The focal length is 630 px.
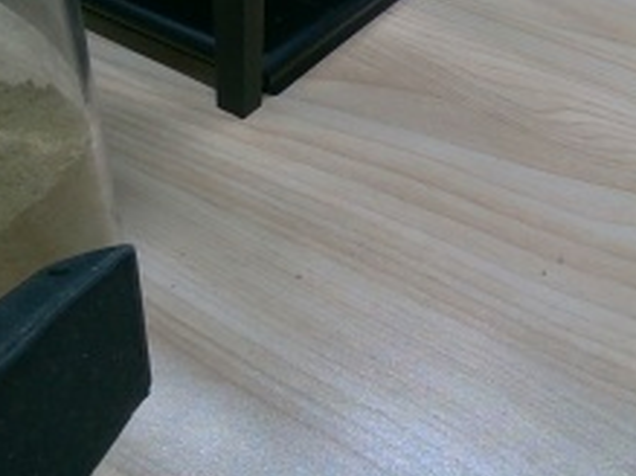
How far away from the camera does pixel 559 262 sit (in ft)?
0.368

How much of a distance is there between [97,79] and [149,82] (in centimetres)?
1.0

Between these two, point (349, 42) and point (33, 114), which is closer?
point (33, 114)

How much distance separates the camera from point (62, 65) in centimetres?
7.1

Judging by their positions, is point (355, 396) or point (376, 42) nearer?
point (355, 396)

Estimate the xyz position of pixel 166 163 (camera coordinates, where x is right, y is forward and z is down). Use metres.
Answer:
(-0.027, 0.120, -0.014)

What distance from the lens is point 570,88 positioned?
154mm

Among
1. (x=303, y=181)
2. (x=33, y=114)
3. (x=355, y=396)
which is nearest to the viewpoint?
(x=33, y=114)

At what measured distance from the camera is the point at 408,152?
129 mm

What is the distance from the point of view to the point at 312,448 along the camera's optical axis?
8.5 centimetres

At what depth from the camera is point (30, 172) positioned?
0.238 feet

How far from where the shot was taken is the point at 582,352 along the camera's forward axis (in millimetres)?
99

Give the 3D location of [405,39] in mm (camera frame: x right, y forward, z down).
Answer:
(23, 161, -52)

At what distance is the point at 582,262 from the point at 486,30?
8.5 centimetres

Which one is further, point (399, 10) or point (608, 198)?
point (399, 10)

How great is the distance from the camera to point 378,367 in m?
0.094

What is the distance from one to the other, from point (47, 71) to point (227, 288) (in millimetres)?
44

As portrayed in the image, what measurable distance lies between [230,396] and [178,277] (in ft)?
0.075

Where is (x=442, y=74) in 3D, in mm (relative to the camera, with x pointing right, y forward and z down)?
(31, 152, -40)

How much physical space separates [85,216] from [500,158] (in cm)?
8.5

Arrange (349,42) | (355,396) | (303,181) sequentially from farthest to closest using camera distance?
(349,42) > (303,181) > (355,396)

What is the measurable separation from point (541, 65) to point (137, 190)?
108mm

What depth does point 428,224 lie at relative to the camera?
0.379 ft
